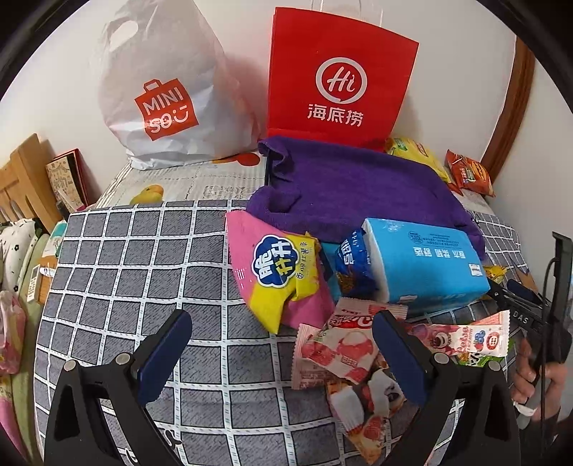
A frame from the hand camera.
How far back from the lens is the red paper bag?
Roughly 25.8 centimeters.

